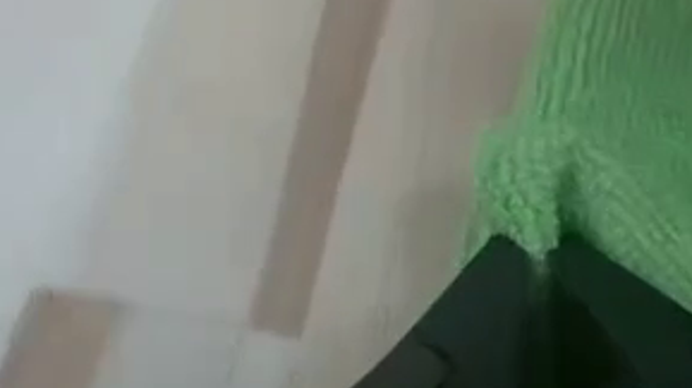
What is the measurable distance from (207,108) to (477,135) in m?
0.050

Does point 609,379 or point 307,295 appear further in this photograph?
point 307,295

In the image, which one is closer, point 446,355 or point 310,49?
point 446,355

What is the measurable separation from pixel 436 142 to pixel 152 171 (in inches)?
1.98

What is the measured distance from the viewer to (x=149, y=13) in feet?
0.511

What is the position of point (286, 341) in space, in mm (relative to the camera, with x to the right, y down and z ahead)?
(-9, 23, 128)

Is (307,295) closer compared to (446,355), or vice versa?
(446,355)

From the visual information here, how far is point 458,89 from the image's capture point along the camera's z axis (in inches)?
5.67

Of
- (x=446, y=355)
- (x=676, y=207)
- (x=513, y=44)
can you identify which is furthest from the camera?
(x=513, y=44)

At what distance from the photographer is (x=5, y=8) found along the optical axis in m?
0.159

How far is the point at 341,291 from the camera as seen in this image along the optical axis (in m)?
0.131

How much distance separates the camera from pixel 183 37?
0.502 feet

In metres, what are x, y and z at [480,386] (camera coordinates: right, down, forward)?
(0.011, 0.016, 0.064)

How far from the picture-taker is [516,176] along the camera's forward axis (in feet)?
0.379

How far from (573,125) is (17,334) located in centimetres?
9.7

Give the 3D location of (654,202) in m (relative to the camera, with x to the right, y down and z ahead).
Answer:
(0.051, 0.002, 0.124)

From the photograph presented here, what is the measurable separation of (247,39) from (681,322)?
0.336 ft

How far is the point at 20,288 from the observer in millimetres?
135

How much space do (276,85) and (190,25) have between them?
2.2 centimetres

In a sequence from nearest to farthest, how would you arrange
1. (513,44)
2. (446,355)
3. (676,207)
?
(446,355) < (676,207) < (513,44)

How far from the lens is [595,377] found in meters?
0.078

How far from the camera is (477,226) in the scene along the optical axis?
0.120 metres

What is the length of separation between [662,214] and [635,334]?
0.182 feet
